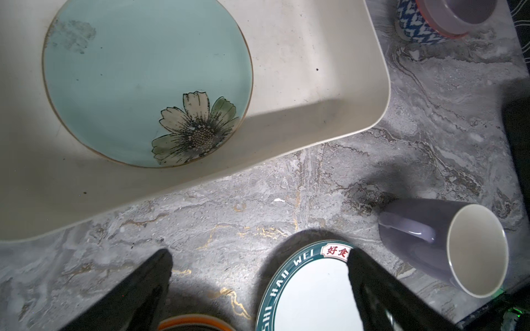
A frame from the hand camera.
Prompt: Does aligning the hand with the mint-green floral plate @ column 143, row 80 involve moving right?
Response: nope

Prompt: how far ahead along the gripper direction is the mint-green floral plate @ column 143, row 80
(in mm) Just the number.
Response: 159

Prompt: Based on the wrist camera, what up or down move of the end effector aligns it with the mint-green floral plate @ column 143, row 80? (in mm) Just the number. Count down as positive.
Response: -66

